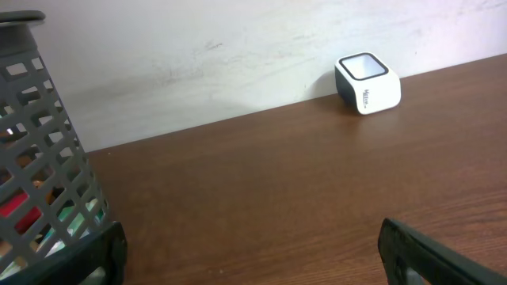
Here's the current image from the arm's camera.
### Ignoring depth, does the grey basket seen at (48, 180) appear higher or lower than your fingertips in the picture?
higher

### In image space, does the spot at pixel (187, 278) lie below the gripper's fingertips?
yes

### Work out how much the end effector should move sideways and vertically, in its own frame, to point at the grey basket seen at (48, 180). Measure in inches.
left: 8.1 inches / down: 2.9 inches

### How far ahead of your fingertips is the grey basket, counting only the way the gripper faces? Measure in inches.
5.6 inches

